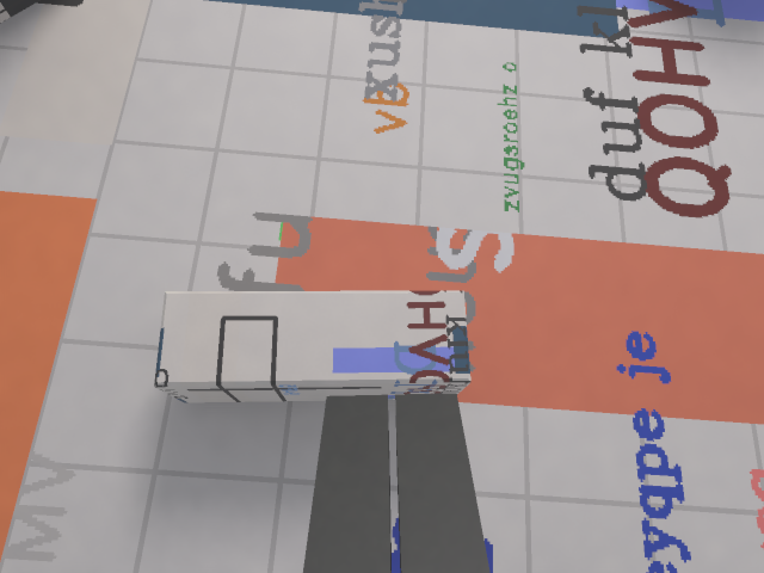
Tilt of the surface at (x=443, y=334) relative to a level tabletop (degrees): 0
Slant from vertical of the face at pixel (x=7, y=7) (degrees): 0
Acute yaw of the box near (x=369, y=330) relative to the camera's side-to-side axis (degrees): 1
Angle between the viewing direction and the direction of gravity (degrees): 20
